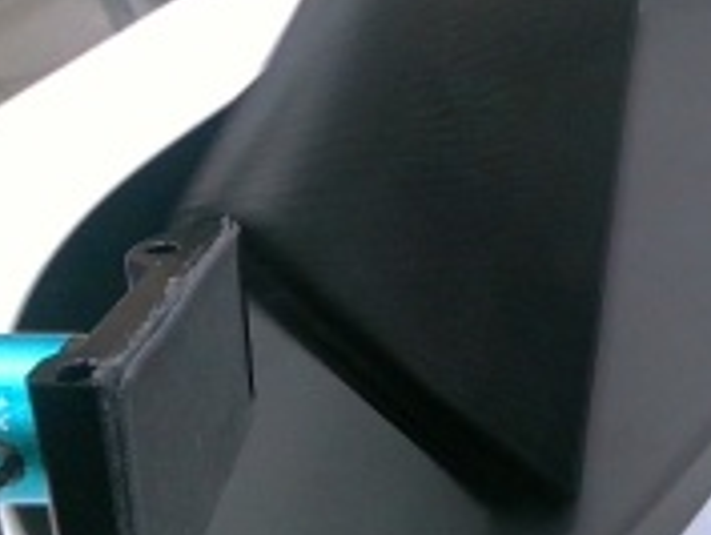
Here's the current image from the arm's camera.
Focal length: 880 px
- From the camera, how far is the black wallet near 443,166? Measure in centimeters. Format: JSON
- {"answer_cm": 17.9}
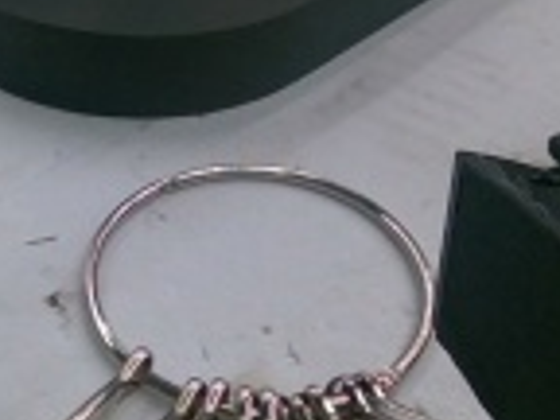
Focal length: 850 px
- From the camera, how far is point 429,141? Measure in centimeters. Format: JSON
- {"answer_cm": 27.2}
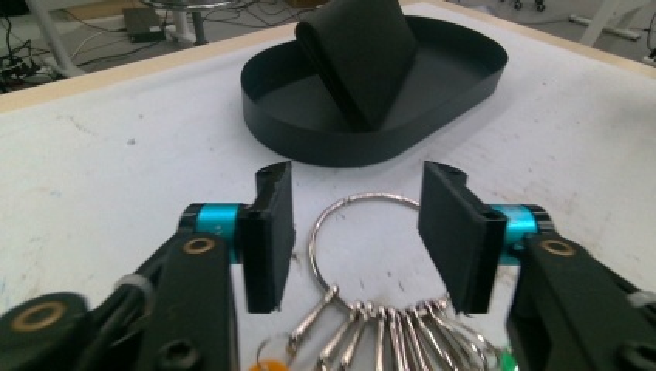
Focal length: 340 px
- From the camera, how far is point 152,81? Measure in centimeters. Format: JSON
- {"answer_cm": 30.8}
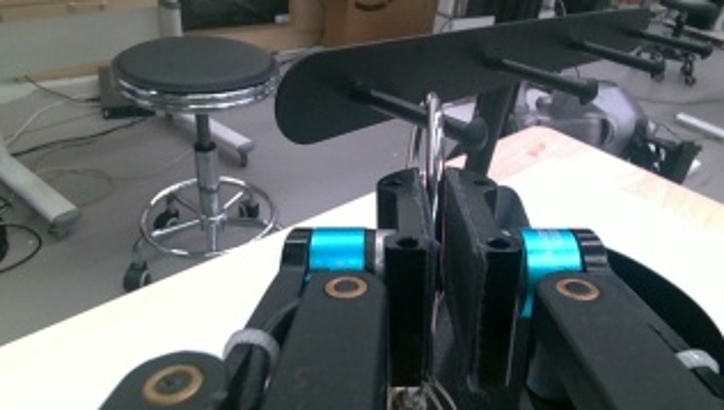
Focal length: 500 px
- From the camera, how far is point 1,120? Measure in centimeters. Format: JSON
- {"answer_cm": 176.9}
